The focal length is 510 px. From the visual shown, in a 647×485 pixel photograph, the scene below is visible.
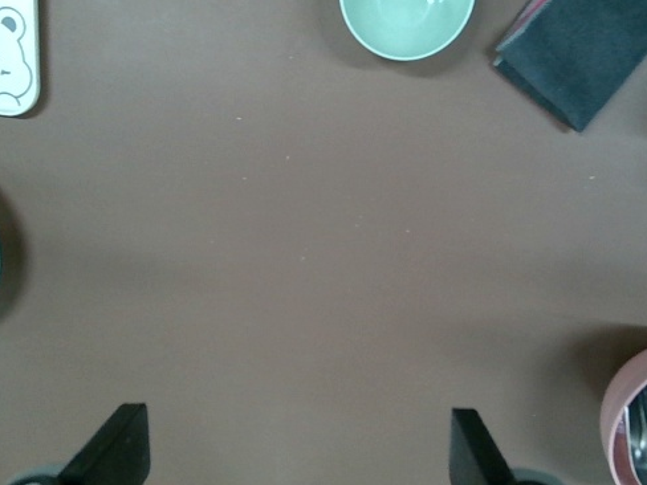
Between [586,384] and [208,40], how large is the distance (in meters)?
0.561

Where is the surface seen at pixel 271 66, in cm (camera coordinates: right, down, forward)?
(-5.4, -18.2, 53.0)

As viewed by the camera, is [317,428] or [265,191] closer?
[265,191]

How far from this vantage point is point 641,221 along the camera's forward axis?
1.726ft

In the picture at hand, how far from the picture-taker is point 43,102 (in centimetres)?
56.4

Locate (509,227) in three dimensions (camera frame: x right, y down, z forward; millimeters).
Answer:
(199, -16, 542)

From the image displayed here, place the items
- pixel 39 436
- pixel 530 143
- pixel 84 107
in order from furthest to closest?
pixel 39 436 → pixel 84 107 → pixel 530 143

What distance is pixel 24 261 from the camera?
0.610 metres

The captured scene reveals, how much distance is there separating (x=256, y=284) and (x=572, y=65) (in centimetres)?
39.8

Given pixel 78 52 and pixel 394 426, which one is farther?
pixel 394 426

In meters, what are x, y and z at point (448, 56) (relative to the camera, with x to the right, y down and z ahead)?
(0.127, -0.188, 0.509)

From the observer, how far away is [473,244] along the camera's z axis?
55.0cm

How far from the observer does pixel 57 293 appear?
615 millimetres

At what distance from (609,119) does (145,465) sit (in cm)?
52.7

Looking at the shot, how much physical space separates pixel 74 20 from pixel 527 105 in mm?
479

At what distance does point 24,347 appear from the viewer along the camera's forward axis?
637 mm

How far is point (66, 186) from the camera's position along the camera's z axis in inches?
22.96

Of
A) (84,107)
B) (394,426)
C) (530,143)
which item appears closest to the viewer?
(530,143)

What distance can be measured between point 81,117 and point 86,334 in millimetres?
256

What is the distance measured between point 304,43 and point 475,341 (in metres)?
0.373

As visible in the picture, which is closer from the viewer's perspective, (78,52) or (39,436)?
(78,52)

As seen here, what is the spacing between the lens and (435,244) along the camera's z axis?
55.5 cm

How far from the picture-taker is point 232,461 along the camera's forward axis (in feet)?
2.110
